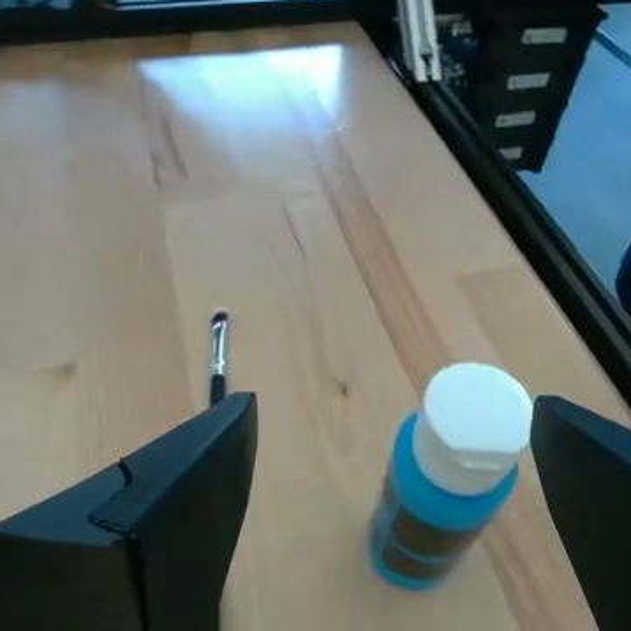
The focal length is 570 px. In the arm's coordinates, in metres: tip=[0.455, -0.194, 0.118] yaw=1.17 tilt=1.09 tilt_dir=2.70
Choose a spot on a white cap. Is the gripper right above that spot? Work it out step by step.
White cap: pixel (450, 476)
Going straight down, the gripper lands at: (343, 604)
Offset right in the image ~ 0.019 m
Offset up in the image ~ 0.005 m
Image right, in the arm's axes = (cos(yaw), sin(yaw)) = (cos(1.17), sin(1.17)) = (0.390, 0.921)
Image up, in the arm's axes = (-sin(yaw), cos(yaw)) = (-0.921, 0.390)
Move = offset right * image right + offset up * image up = 0.019 * (0.390, 0.921) + 0.005 * (-0.921, 0.390) = (0.003, 0.019) m
New position = tip + move = (0.455, -0.194) + (0.003, 0.019) = (0.458, -0.175) m
Length of the move = sqrt(0.003**2 + 0.019**2) = 0.019 m
Lined up (within 0.02 m)? 0.019 < 0.02, so yes
